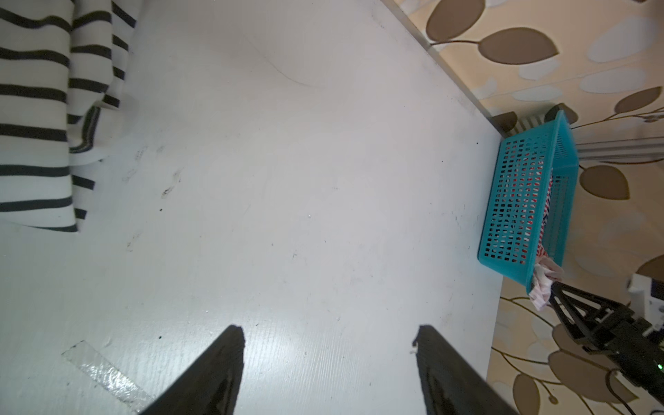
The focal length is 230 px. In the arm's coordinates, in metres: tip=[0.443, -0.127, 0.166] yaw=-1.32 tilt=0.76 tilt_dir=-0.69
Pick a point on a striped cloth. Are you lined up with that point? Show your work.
Striped cloth: pixel (63, 39)
Spot straight below the gripper: (227, 261)
Offset right in the image ≈ -0.088 m
Offset up in the image ≈ 0.134 m
Image right, in the arm's axes = (cos(yaw), sin(yaw)) = (cos(-1.32), sin(-1.32)) = (0.248, -0.969)
Image up, in the arm's axes = (-sin(yaw), cos(yaw)) = (0.969, 0.248)
Move = offset right × image right + offset up × image up = -0.088 × (0.248, -0.969) + 0.134 × (0.969, 0.248) = (0.108, 0.119) m
Goal = tip + move = (0.443, -0.127) + (0.108, 0.119) = (0.551, -0.008) m
Distance to move = √(0.108² + 0.119²) = 0.161 m
Lined up (within 0.02 m)? 0.161 ≥ 0.02, so no
